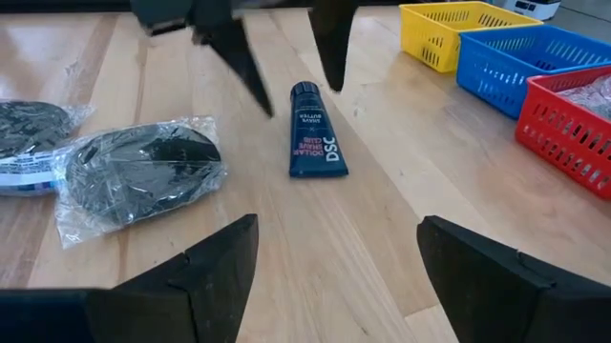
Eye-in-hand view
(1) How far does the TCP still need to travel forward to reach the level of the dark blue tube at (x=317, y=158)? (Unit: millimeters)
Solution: 133 millimeters
